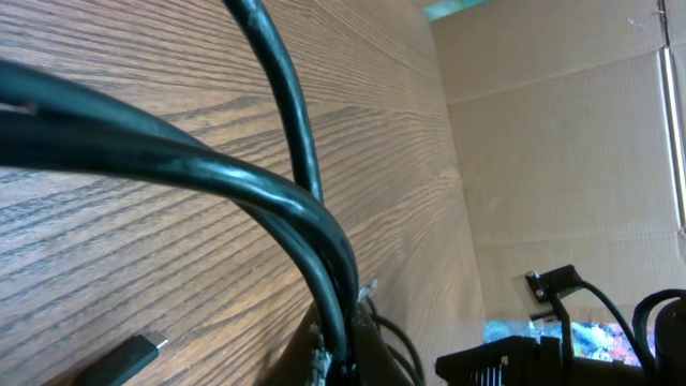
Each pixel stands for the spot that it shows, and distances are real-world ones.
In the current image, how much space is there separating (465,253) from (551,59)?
1.572 feet

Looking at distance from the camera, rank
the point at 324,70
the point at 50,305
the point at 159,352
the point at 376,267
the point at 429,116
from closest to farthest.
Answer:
1. the point at 50,305
2. the point at 159,352
3. the point at 324,70
4. the point at 376,267
5. the point at 429,116

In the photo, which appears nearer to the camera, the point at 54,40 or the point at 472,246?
the point at 54,40

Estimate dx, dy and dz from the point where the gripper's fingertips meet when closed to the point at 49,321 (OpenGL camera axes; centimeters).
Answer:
(-10.0, -1.0, -2.4)

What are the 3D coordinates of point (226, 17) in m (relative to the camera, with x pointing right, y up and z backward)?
(-0.075, 0.112, -0.221)

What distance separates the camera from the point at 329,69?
33.9 centimetres

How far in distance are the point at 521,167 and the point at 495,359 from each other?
0.658 m

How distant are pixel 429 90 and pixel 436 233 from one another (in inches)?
12.37

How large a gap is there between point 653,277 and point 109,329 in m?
1.010

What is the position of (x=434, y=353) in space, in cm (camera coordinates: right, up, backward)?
(12.9, -22.7, -49.4)

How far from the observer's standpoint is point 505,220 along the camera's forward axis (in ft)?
2.876

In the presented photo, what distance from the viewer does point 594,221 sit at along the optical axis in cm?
79.1

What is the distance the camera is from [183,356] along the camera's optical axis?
0.161 m

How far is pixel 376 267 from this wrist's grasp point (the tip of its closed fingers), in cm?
27.5

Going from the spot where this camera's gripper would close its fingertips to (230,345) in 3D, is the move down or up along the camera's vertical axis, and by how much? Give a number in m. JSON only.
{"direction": "down", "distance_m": 0.047}

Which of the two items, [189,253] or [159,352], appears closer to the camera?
[159,352]

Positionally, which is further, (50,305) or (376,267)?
(376,267)

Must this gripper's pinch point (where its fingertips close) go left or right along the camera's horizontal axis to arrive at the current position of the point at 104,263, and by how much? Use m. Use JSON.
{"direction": "left", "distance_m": 0.094}

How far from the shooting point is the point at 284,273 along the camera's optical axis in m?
0.233

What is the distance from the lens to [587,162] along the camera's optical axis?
2.550 feet

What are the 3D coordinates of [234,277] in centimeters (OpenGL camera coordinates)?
(-6.1, -4.7, -19.4)

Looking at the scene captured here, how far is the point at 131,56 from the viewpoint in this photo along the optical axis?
160 millimetres

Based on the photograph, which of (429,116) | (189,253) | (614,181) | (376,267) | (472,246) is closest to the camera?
(189,253)

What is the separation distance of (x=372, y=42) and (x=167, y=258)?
396mm

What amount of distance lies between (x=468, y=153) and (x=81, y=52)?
2.839 ft

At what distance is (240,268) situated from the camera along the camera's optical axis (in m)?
0.199

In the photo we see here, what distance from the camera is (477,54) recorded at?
2.771 ft
